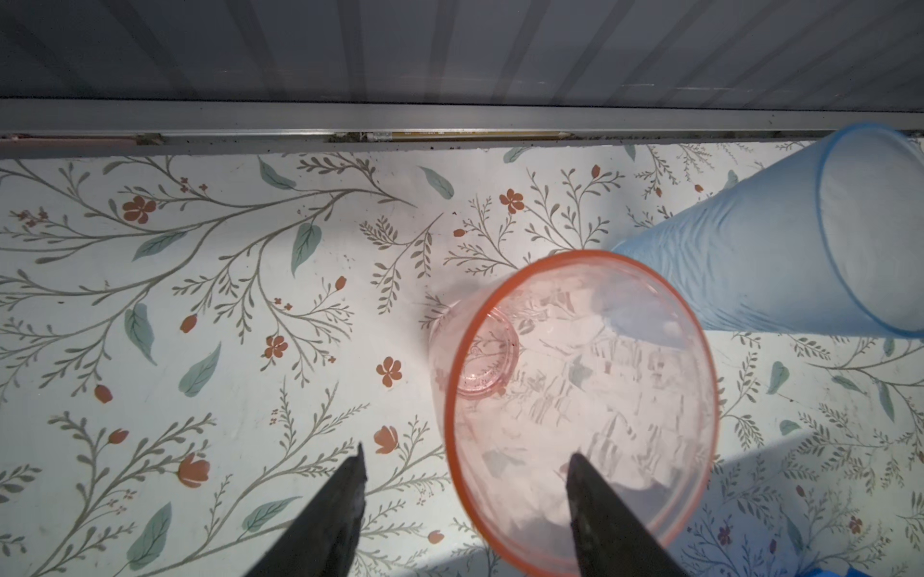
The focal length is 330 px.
In which direction and by how much should the end effector translate sideways to align with the blue tumbler at pixel (x=750, y=260) (inches)?
=> right by 5.1 in
Using the camera on my hand, how far up or down is the blue tumbler at pixel (x=750, y=260) from where I point (inches)?
=> up by 1.3 in
Tell me the distance from the viewpoint to the blue tumbler at pixel (x=750, y=260). Give it in inches.
=> 5.7 in
